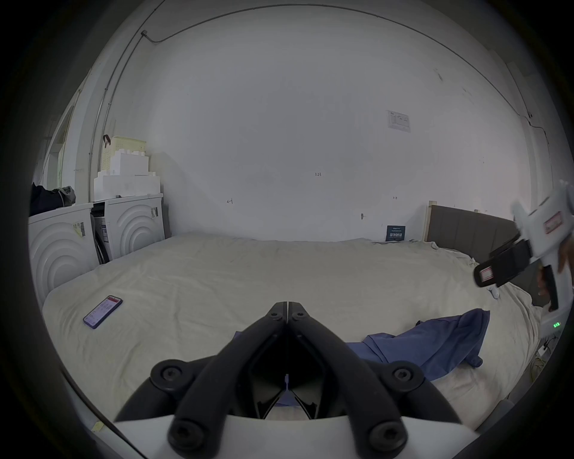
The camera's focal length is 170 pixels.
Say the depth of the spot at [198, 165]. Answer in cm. Maybe 116.5 centimetres.
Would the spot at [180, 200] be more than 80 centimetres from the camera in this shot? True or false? True.
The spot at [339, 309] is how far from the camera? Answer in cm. The depth is 43.2 centimetres.
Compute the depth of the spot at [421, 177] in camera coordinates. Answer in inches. It's about 41.3 inches away.
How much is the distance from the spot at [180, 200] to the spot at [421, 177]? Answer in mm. They're about 2007 millimetres apart.
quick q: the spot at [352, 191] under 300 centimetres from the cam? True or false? True.
